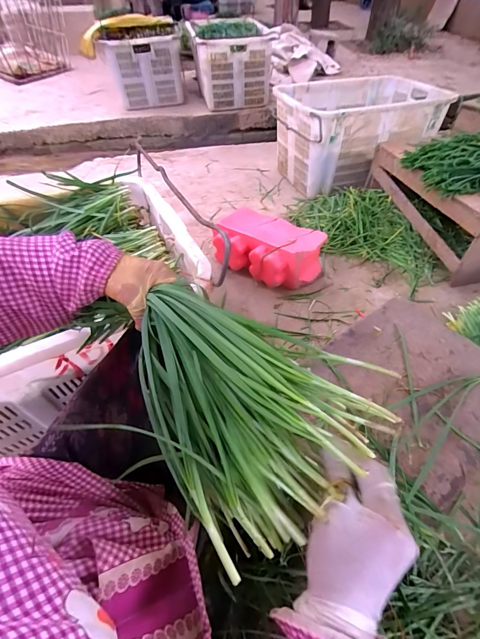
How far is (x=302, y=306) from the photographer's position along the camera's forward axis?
955 millimetres

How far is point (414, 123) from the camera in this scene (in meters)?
1.24

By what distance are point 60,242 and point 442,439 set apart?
1.924ft

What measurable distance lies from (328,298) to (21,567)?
91.3 cm

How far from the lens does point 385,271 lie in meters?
1.05

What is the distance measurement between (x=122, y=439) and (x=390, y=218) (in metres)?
1.17

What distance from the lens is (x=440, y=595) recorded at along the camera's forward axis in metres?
0.51

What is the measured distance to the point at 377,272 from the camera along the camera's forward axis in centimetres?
105.3

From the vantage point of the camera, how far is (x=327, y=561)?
21.6 cm

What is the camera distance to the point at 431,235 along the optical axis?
1008 millimetres

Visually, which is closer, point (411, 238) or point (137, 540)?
point (137, 540)

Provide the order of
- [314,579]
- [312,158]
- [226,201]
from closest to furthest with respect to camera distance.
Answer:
[314,579], [312,158], [226,201]

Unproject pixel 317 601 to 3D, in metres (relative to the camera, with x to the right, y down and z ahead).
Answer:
(0.051, 0.184, 0.207)

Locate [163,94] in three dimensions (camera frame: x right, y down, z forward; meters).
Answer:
(-0.470, -1.401, 1.937)

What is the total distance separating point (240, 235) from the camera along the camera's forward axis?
3.295ft

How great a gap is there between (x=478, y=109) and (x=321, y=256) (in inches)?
49.07

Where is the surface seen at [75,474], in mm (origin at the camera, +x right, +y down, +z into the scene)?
(-178, 168, 349)

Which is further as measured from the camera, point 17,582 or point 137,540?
point 137,540

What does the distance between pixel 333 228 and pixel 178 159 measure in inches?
41.69

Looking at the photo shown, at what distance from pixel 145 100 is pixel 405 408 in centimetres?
219.2

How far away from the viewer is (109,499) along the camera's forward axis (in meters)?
0.34

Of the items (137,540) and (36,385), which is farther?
(36,385)

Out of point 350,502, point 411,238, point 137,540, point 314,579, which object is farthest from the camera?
point 411,238
